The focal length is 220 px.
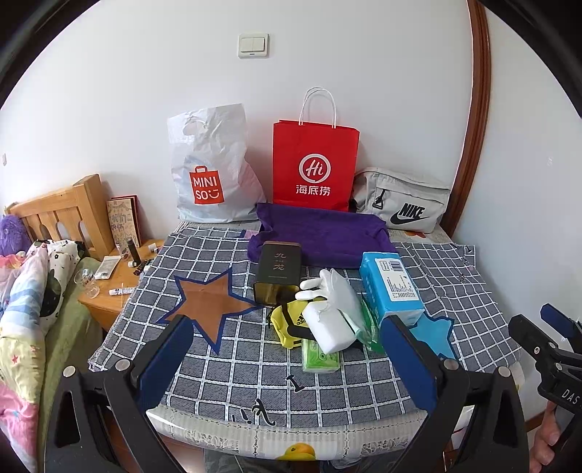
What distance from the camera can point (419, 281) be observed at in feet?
1.546

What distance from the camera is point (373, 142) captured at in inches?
24.68

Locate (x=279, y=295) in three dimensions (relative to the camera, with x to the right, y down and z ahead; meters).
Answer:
(-0.013, 0.074, 0.385)

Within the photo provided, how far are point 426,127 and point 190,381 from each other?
0.937 meters

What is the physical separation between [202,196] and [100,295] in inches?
20.52

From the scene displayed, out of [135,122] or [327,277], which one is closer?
[327,277]

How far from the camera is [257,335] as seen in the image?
1.152 ft

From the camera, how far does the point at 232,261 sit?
1.619ft

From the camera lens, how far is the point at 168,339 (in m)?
0.081

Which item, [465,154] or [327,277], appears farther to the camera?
[465,154]

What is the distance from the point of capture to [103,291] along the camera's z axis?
22.73 inches

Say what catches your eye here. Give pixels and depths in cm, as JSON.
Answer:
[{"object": "white glove", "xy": [327, 287], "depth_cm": 36.4}, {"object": "purple towel", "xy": [324, 235], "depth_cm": 59.0}, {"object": "grey Nike bag", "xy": [404, 200], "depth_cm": 59.8}, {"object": "bedside table", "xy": [116, 283], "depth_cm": 61.4}, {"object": "red paper bag", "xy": [315, 164], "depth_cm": 56.4}, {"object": "white pack", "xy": [333, 328], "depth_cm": 30.4}]

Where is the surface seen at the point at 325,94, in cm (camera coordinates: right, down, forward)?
(11.5, -47.1, 53.9)

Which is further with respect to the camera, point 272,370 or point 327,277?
point 327,277

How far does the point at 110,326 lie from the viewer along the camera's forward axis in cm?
59.6

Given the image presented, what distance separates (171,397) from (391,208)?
700mm

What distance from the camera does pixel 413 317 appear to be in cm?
35.4

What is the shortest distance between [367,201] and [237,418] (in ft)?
2.086
